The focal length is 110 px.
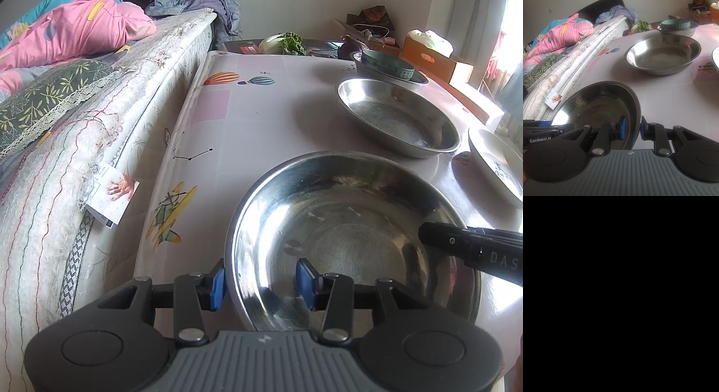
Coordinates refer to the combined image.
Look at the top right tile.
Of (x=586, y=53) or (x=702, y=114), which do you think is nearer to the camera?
(x=702, y=114)

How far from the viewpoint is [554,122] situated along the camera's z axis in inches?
7.39

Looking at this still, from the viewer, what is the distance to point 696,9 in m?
0.937

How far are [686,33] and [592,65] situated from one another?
0.348 meters

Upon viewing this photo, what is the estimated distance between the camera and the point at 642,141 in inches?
5.78

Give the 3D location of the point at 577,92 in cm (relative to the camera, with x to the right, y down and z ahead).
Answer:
(-8.5, -1.0, 20.9)

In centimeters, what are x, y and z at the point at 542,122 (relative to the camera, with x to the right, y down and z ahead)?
(-16.5, 5.3, 18.9)

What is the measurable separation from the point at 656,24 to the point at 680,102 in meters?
0.788

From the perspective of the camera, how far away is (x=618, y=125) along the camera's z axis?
0.349ft

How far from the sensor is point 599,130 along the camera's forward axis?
0.274 ft

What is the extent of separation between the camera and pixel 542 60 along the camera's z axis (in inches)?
18.41

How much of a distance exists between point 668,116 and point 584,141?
0.432 feet

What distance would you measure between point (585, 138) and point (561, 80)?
39.5 centimetres

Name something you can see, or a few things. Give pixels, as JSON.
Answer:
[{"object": "teal bowl", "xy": [675, 24]}]

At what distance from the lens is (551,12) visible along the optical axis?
1.495m

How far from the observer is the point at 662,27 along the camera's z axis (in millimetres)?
325

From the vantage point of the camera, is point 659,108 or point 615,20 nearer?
point 659,108
